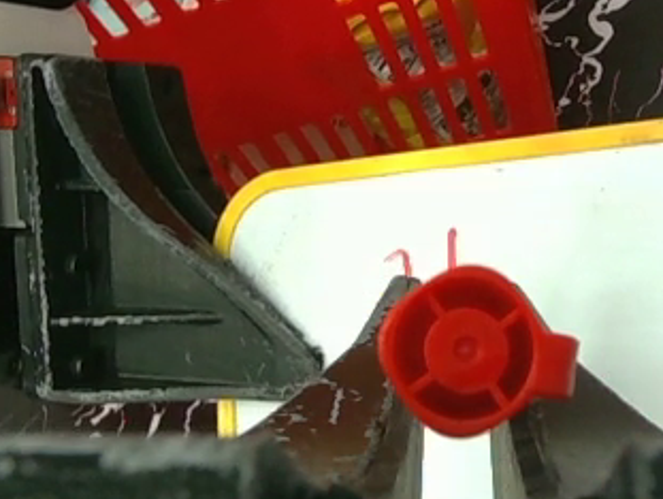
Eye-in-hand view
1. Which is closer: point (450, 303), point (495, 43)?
point (450, 303)
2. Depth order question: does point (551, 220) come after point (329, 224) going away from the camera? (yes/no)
No
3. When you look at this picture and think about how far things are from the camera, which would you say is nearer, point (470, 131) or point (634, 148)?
point (634, 148)
